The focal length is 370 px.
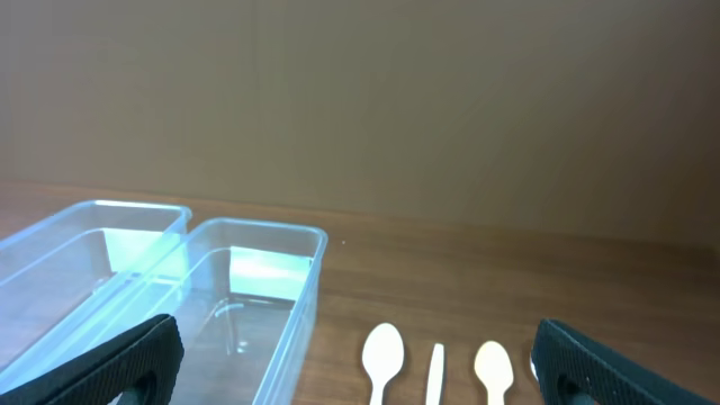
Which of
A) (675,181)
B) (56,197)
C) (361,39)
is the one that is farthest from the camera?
(56,197)

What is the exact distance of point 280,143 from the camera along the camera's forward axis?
608mm

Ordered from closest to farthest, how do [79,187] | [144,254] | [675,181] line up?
[144,254]
[675,181]
[79,187]

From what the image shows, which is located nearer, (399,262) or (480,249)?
(399,262)

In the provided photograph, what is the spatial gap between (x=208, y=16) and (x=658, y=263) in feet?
2.53

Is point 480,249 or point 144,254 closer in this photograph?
point 144,254

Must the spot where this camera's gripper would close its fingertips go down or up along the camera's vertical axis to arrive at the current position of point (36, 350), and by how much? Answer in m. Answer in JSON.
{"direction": "down", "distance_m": 0.052}

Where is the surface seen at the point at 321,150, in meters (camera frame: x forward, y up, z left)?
(0.606, 0.084, 0.059)

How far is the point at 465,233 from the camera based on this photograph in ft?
2.00

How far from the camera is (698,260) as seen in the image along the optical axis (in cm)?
57.5

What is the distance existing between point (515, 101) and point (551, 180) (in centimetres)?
14.8

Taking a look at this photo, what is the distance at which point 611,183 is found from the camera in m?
0.58

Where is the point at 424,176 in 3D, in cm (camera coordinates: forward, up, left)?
(60.7, 4.2, -11.3)

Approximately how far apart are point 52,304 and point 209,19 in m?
0.41

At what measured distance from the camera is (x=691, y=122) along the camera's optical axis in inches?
20.52

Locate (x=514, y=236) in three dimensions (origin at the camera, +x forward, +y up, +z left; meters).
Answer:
(0.609, -0.060, -0.264)

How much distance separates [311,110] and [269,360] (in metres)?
0.38

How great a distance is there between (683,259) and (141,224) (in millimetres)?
778

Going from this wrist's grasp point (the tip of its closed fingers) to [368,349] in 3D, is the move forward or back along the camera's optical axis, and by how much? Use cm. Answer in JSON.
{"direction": "forward", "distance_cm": 25.2}

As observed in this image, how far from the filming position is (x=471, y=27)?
49.4 cm

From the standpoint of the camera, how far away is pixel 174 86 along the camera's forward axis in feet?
1.91

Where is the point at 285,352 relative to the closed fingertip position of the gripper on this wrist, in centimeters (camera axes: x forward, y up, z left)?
(13.4, -6.1, 4.5)

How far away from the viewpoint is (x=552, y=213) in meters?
0.61

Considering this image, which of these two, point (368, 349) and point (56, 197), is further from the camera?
point (56, 197)

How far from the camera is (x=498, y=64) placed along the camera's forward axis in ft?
1.69

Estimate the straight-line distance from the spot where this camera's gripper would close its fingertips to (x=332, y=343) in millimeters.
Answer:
289

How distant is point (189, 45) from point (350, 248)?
15.37 inches
